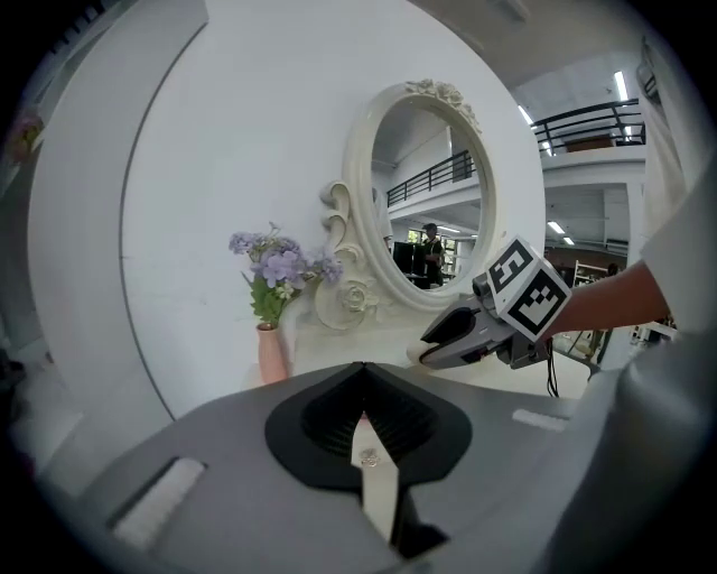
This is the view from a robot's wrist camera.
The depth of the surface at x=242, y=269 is thirty-one centimetres.
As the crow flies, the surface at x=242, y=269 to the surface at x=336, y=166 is thirty centimetres.
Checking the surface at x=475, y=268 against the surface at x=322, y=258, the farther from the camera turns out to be the surface at x=475, y=268.
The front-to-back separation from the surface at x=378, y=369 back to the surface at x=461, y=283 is thirty-nine centimetres.
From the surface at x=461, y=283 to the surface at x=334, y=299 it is forty centimetres.
